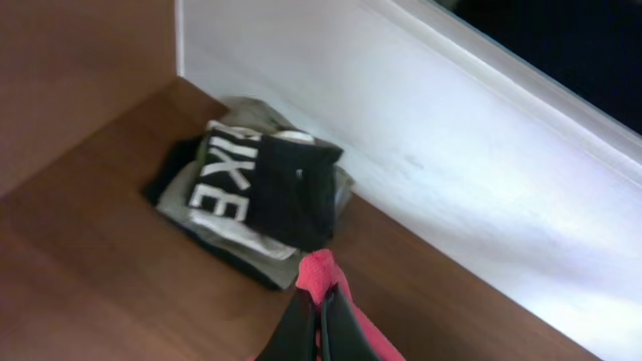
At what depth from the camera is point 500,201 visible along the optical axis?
569mm

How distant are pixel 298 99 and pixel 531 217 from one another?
18.56 inches

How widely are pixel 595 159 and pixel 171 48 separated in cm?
76.9

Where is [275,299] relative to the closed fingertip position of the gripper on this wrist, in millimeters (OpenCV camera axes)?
(-80, 169, 463)

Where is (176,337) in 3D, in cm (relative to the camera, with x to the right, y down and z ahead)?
(-22.0, 23.4, 48.4)

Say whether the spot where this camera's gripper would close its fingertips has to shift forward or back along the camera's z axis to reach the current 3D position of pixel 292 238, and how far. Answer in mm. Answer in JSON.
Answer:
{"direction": "forward", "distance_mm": 439}

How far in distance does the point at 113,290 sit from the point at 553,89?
68.3cm

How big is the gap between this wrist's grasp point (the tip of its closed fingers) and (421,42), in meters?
0.446

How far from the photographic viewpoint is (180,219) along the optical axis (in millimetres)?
540

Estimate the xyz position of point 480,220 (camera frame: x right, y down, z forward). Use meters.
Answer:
(0.301, 0.074, 0.617)

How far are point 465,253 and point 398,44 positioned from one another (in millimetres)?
463

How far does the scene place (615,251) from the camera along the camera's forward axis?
0.527 m

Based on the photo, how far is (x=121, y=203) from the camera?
1.830ft

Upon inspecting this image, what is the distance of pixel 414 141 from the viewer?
1.882 ft

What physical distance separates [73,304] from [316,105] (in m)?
0.502

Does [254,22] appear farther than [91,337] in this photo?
Yes

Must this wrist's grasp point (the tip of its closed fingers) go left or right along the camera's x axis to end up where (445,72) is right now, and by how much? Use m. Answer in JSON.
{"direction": "right", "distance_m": 0.178}

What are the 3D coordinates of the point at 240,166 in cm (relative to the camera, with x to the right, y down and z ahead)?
(-14.3, -2.5, 56.7)

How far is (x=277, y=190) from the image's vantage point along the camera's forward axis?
0.551m

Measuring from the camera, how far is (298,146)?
60.3 centimetres

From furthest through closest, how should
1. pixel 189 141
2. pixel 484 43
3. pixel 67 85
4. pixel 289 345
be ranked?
1. pixel 189 141
2. pixel 67 85
3. pixel 484 43
4. pixel 289 345

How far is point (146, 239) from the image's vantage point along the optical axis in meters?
0.540

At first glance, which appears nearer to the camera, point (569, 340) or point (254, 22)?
point (254, 22)

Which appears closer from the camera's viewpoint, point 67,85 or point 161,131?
point 67,85

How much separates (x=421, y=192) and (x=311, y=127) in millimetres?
256

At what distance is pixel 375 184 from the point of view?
69.1 cm

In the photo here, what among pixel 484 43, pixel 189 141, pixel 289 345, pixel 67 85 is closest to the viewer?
pixel 289 345
